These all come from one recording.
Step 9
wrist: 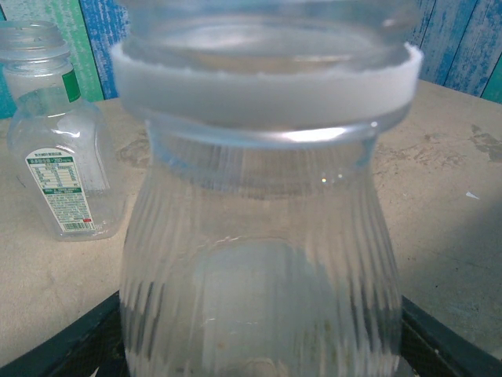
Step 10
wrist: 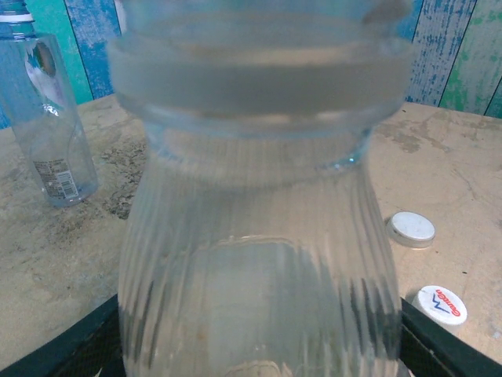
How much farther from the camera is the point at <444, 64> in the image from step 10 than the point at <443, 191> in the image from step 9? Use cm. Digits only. 24.3
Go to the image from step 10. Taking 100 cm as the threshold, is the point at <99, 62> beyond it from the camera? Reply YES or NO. NO.
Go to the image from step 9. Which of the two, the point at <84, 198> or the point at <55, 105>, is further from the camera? point at <84, 198>
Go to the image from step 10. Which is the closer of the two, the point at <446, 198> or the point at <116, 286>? point at <116, 286>
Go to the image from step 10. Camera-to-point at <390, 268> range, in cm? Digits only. 24.8
